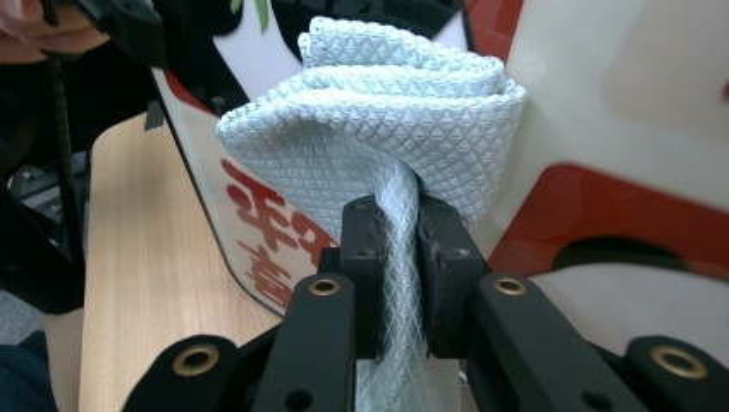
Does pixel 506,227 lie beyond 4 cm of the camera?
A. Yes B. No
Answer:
A
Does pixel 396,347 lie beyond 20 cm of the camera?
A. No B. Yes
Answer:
A
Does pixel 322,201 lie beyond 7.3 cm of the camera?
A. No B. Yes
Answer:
B
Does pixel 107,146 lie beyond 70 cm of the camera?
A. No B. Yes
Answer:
A
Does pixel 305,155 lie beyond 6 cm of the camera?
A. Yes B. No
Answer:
A
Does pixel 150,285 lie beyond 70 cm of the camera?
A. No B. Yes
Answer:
A
